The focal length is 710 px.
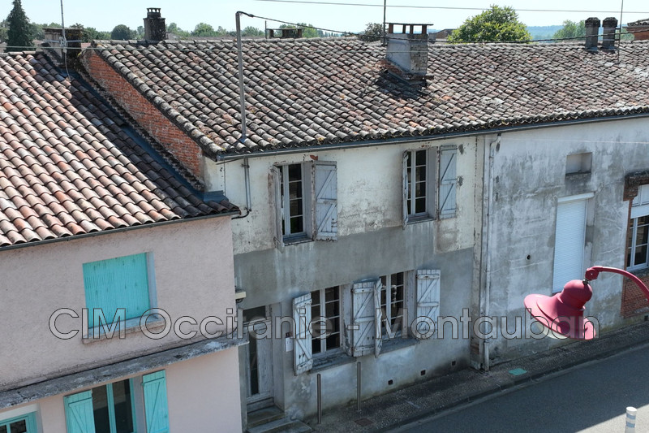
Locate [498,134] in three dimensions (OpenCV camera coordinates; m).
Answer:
(3.49, -1.64, 14.16)

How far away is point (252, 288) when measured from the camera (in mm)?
12141

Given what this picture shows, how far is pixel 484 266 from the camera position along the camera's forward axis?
579 inches

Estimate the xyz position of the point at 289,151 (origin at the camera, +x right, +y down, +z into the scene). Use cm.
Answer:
(-57, -106, 1148)

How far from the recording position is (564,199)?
15.7 metres

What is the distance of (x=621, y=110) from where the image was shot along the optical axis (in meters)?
15.3

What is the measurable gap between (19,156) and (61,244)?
2166 millimetres

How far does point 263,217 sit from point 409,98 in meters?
4.32

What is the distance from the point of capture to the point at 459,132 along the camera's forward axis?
13.4m

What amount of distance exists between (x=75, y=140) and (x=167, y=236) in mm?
2660

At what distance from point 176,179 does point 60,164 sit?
5.81 feet

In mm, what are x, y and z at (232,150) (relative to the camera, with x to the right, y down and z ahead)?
(-1424, -1016, 10914)

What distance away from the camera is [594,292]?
16781 mm

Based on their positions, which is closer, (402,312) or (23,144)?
(23,144)

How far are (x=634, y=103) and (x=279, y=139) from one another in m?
8.96

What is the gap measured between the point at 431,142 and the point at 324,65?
3.06 meters

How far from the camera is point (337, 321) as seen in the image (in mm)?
13641

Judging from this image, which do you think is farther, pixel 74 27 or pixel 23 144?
pixel 74 27

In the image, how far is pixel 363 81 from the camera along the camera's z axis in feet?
48.1

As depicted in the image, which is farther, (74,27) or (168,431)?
(74,27)

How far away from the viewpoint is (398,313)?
1443 centimetres
